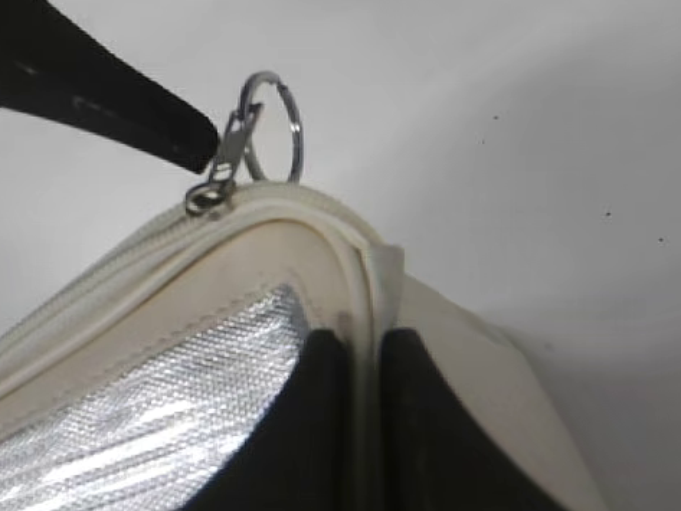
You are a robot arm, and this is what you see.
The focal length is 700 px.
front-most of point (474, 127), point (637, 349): Point (637, 349).
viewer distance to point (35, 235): 0.39 m.
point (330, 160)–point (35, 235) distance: 0.18 m.
